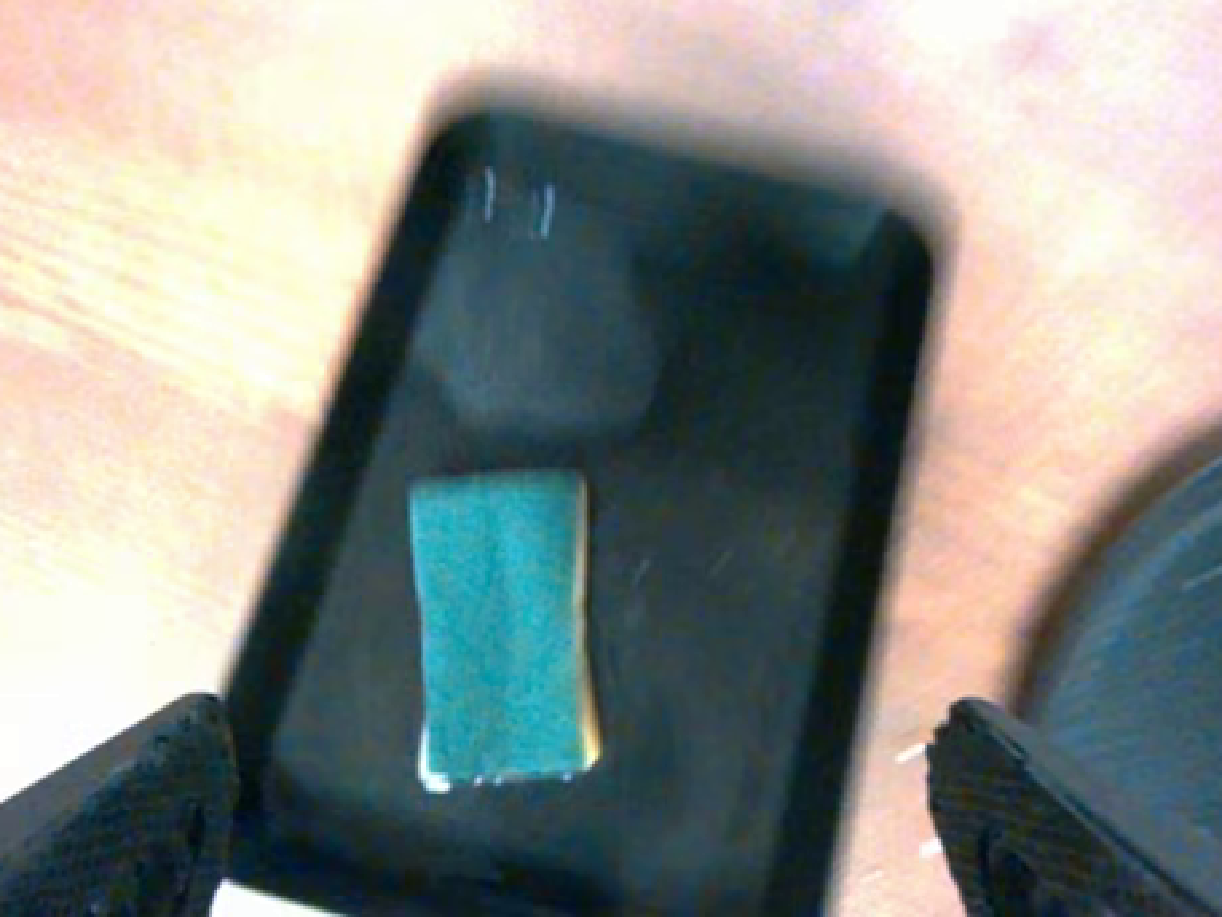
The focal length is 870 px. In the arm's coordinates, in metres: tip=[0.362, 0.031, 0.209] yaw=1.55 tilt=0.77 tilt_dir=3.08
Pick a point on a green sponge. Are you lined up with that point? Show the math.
Green sponge: pixel (499, 620)
Going straight down, the gripper lands at: (555, 726)
Error right in the picture ~ -0.019 m
Error up in the picture ~ 0.033 m
Picture right, in the arm's axes = (cos(yaw), sin(yaw)) = (cos(1.55), sin(1.55)) = (0.021, 1.000)
Picture up, in the arm's axes = (-sin(yaw), cos(yaw)) = (-1.000, 0.021)
Move = error right * picture right + error up * picture up = -0.019 * (0.021, 1.000) + 0.033 * (-1.000, 0.021) = (-0.033, -0.018) m
Target = tip + move = (0.362, 0.031) + (-0.033, -0.018) = (0.329, 0.013) m
Length of the move = sqrt((-0.033)**2 + (-0.018)**2) = 0.038 m
Lined up (within 0.02 m)? 0.038 >= 0.02, so no
